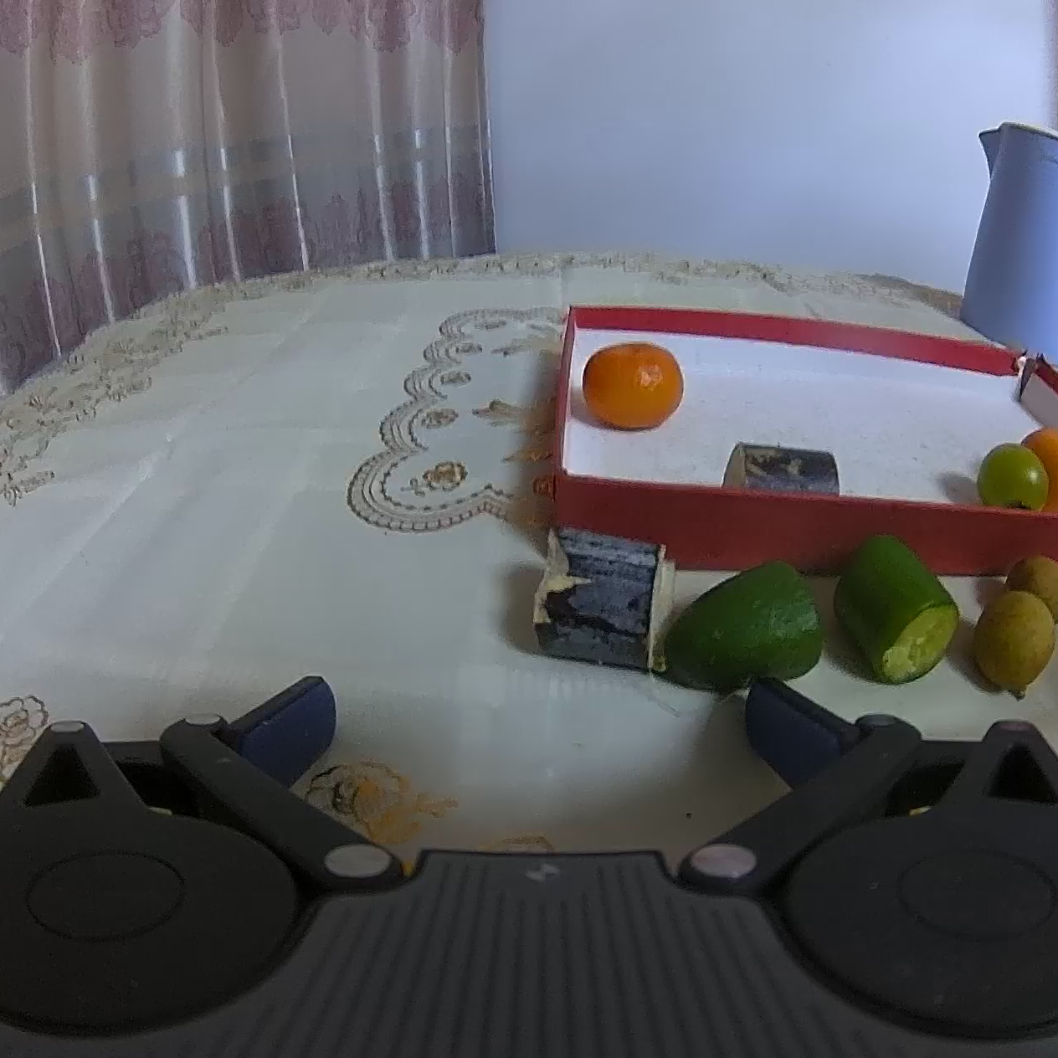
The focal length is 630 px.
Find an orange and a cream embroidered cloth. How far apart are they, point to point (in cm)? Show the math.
Orange: pixel (632, 388), depth ≈ 25.7 cm
Cream embroidered cloth: pixel (182, 501), depth ≈ 23.7 cm
Offset across the image ≈ 19.9 cm
Depth offset = 25.7 - 23.7 = 2.0 cm
Total distance = sqrt(offset across the image^2 + depth offset^2) = sqrt(19.9^2 + 2.0^2) = 20.0 cm
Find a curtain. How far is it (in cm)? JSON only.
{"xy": [142, 167], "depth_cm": 59.3}
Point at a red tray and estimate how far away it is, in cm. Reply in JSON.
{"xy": [853, 529], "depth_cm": 17.8}
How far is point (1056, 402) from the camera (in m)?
0.29
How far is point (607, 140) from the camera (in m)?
1.04
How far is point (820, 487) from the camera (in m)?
0.18
